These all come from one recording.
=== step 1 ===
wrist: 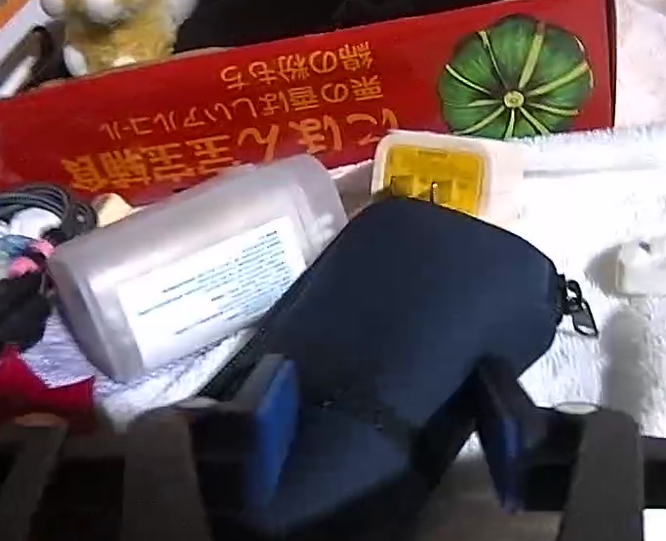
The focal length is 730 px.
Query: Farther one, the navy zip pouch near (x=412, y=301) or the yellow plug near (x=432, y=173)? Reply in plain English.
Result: The yellow plug is farther.
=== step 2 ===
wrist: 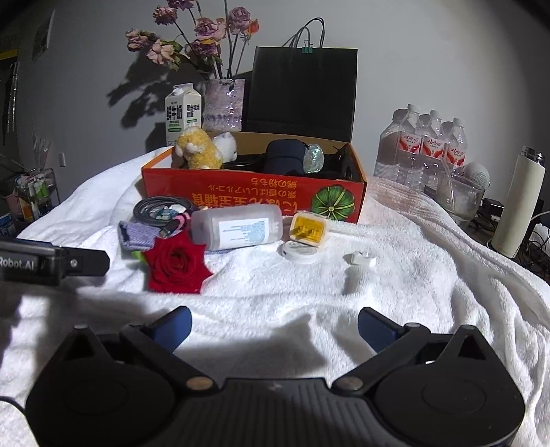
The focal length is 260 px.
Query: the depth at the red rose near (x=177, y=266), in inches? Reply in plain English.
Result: 7.6 inches from the camera.
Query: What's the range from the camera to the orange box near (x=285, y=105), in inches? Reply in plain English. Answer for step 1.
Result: Approximately 10.5 inches.
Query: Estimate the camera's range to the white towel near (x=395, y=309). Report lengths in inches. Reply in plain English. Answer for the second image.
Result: I'd estimate 7.7 inches.
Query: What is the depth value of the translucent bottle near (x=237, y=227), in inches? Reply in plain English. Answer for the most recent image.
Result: Somewhere near 9.5 inches.
